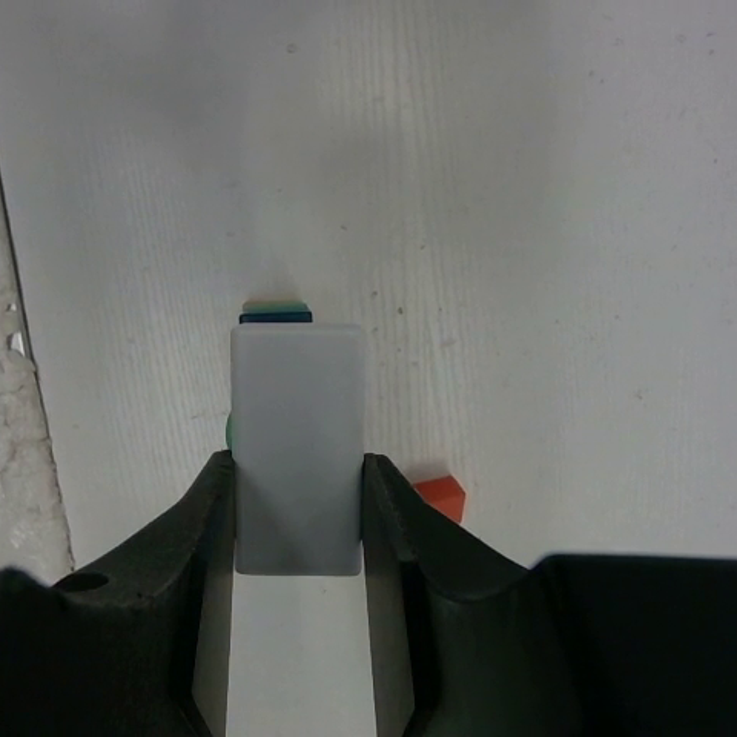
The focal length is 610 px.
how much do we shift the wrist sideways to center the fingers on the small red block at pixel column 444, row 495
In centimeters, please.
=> right by 6.7
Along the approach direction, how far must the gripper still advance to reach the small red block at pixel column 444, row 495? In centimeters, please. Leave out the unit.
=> 6.4
